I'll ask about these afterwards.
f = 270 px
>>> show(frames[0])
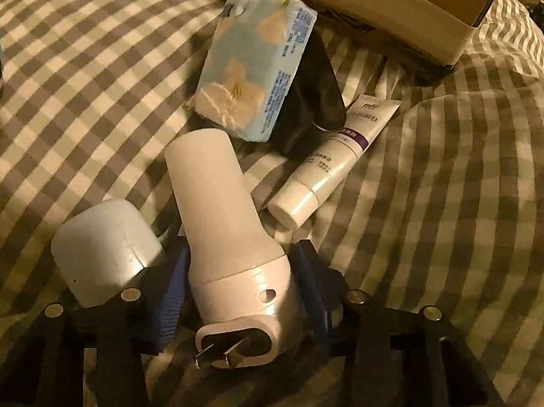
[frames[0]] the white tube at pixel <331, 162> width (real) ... 2.1 centimetres
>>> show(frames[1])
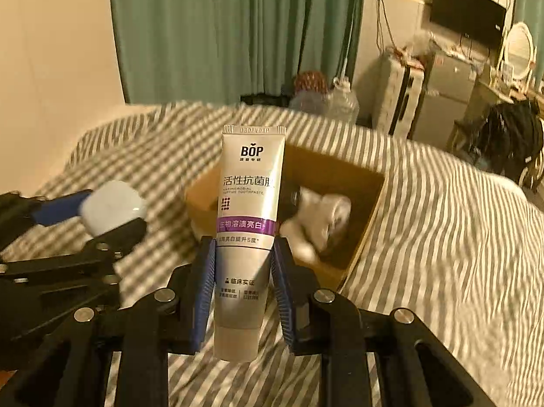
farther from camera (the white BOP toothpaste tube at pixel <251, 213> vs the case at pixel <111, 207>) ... the case
